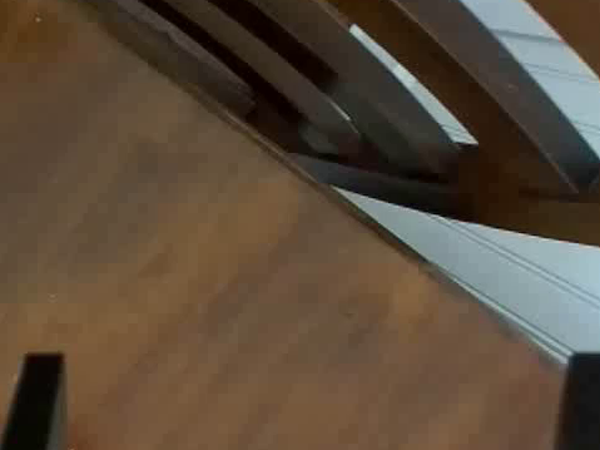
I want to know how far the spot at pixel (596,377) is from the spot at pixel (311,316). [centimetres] 33.3 centimetres.
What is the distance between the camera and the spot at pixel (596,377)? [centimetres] 15.7 centimetres.
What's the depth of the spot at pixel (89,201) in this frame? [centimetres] 42.3 centimetres.
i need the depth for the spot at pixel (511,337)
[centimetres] 53.7 centimetres.
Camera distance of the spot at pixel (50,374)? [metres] 0.140 metres.
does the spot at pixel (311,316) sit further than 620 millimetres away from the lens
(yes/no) No.
